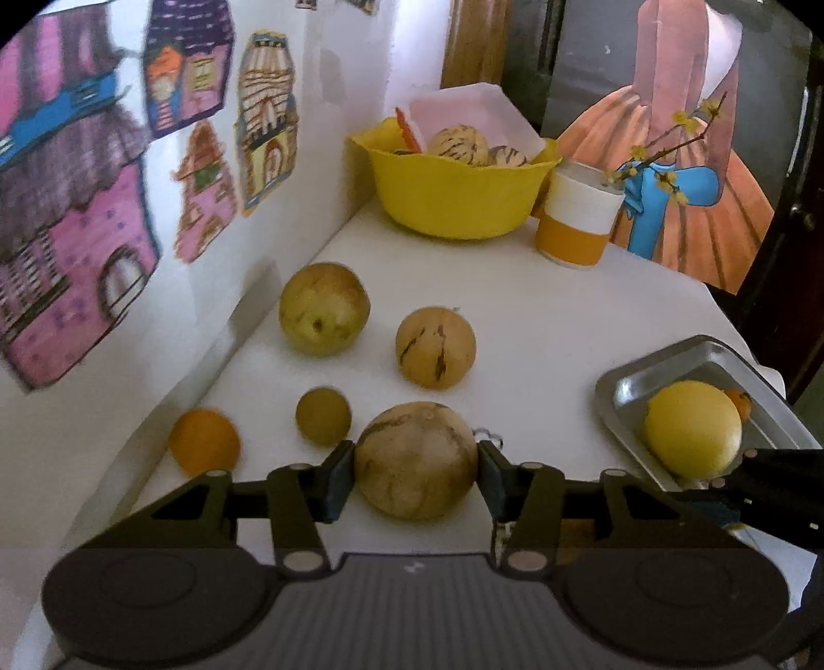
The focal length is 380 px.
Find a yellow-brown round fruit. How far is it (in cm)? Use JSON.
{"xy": [324, 303], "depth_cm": 19.3}
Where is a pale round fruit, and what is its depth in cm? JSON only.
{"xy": [416, 456], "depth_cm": 13.0}
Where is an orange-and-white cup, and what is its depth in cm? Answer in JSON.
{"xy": [582, 207], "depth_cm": 33.0}
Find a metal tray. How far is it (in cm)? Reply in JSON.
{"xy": [624, 389], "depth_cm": 22.2}
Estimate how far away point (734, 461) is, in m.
0.187
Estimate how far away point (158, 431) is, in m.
0.149
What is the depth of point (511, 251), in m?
0.377
